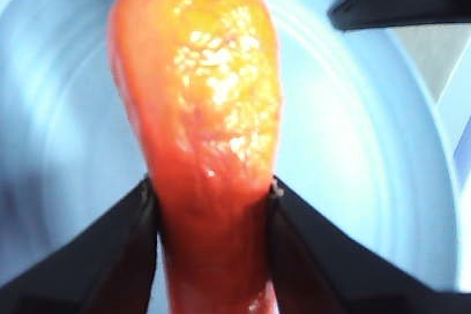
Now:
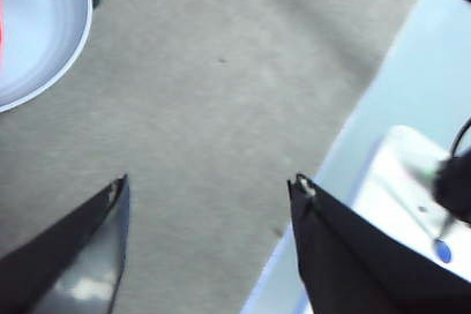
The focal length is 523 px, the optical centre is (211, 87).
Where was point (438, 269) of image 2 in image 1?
on the gripper
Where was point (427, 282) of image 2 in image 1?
on the gripper
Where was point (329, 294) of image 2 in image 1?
on the gripper
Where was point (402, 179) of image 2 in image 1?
out of view
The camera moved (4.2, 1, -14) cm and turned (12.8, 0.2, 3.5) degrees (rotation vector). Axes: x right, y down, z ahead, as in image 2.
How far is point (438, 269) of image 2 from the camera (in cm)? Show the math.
Same point in image 1: it moves with the camera, so can't triangulate
Depth by eye ≈ 8.5 cm
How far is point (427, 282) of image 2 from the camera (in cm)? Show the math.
Same point in image 1: it moves with the camera, so can't triangulate
Depth by eye ≈ 8.1 cm
